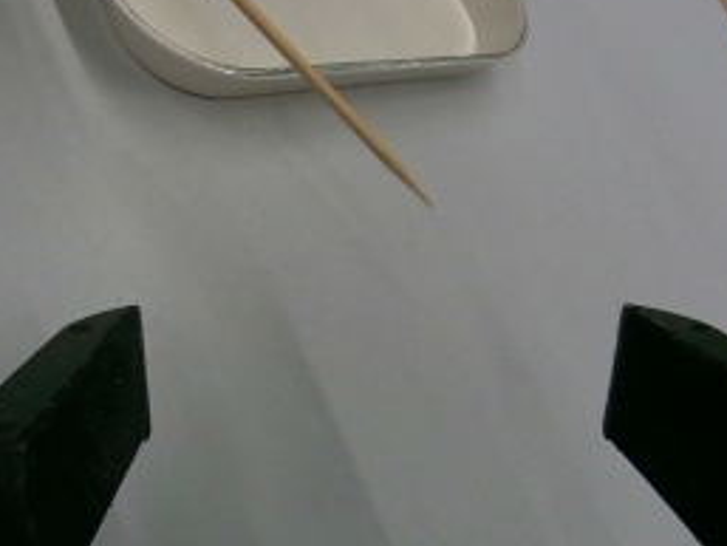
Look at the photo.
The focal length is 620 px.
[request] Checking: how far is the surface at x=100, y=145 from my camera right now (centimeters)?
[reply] 14 cm from the camera.
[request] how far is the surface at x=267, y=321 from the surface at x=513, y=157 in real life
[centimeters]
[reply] It comes to 12 cm.
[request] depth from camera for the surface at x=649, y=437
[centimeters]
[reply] Roughly 9 cm from the viewpoint.
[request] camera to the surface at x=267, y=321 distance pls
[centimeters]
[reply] Approximately 14 cm.
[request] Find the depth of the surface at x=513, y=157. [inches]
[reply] I'd estimate 9 in.
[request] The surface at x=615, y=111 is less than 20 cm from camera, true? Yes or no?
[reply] No
